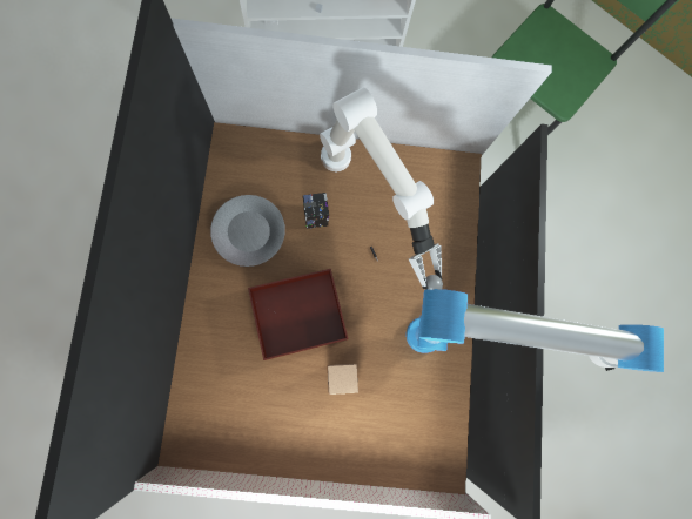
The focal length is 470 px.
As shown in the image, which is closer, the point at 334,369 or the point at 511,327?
the point at 511,327

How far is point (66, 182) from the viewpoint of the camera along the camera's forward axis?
2.311 metres

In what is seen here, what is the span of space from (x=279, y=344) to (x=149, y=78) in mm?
820

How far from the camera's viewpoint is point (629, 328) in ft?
3.334

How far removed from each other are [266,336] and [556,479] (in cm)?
163.3

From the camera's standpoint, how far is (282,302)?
147.9 cm

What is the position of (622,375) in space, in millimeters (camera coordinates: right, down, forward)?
(1353, 569, 2294)

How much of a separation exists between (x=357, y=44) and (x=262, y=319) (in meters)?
0.836

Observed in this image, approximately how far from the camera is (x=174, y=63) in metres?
1.168

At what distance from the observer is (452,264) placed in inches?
60.71

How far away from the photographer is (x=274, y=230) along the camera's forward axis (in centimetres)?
151.8

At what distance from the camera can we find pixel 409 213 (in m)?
1.267

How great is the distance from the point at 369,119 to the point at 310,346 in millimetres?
673

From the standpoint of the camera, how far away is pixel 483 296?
175.2cm

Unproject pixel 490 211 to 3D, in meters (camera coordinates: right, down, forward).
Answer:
(0.548, -0.179, 1.781)

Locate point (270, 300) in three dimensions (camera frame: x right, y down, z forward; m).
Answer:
(-0.239, 0.130, 1.478)

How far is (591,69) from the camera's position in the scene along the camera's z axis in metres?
2.093

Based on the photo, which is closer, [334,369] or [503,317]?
[503,317]

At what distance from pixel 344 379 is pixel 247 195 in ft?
2.186

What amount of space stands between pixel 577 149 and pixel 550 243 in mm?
553
